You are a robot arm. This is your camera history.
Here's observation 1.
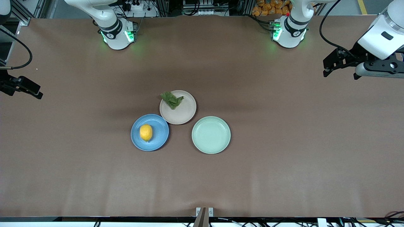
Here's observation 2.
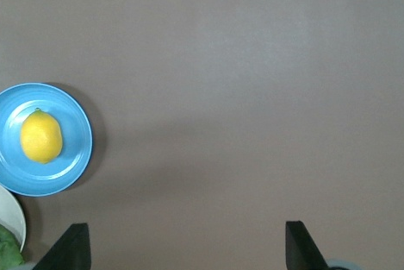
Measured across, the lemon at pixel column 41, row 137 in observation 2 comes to 77 mm.
